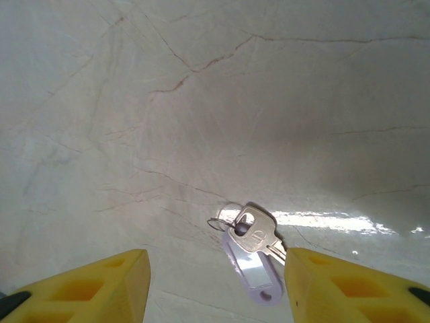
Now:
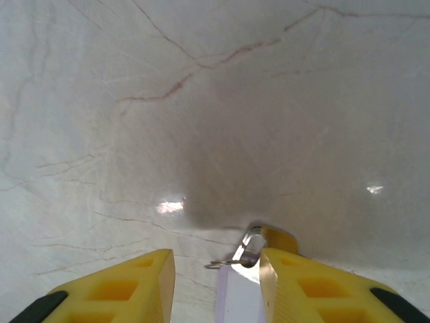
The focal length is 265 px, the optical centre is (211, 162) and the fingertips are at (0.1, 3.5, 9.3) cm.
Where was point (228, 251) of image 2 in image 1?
[209, 197]
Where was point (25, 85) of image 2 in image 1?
[104, 83]
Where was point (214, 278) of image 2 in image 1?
[202, 220]
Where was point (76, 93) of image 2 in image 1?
[129, 87]
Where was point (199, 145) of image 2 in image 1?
[192, 120]
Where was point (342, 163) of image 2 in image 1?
[273, 133]
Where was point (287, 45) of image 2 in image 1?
[237, 57]
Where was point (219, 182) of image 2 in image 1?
[202, 146]
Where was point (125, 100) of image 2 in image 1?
[153, 92]
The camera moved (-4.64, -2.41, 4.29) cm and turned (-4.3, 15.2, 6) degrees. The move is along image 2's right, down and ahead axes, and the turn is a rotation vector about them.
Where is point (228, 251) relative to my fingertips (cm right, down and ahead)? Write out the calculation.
Match in image 1: (209, 197)
Lens distortion: small
Corrected for the turn = (209, 197) rotated by (4.3, -15.2, -6) degrees = (140, 182)
Parallax in x = 140 - 228 = -88 px
Pixels from centre = 140 - 211 = -71 px
Depth = (focal length * move right - pixels from centre * move ahead) / parallax = (265 * (-4.64) - (-71) * 4.29) / (-88) = (-1229.6 - (-304.59)) / (-88) = -925.01 / (-88) = 10.5 cm
Right of the camera = (x - centre x) * depth / focal length = (228 - 211) * 10.5 / 265 = 0.7 cm
Down from the camera = (y - centre y) * depth / focal length = (251 - 162) * 10.5 / 265 = 3.5 cm
Offset = (right, down, depth) - fingertips = (0.7, 3.5, 10.5) - (0.1, 3.5, 9.3) = (0.6, 0.0, 1.2) cm
If I closed now, would that point be between the fingertips? maybe
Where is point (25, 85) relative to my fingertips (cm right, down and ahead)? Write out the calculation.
Match in image 1: (104, 83)
Lens distortion: small
Corrected for the turn = (104, 83) rotated by (4.3, -15.2, -6) degrees = (-6, 63)
Parallax in x = -6 - 25 = -31 px
Pixels from centre = -6 - 211 = -217 px
Depth = (focal length * move right - pixels from centre * move ahead) / parallax = (265 * (-4.64) - (-217) * 4.29) / (-31) = (-1229.6 - (-930.93)) / (-31) = -298.67 / (-31) = 9.6 cm
Right of the camera = (x - centre x) * depth / focal length = (25 - 211) * 9.6 / 265 = -6.7 cm
Down from the camera = (y - centre y) * depth / focal length = (85 - 162) * 9.6 / 265 = -2.8 cm
Offset = (right, down, depth) - fingertips = (-6.7, -2.8, 9.6) - (0.1, 3.5, 9.3) = (-6.8, -6.3, 0.3) cm
If I closed now, would that point be between the fingertips? no
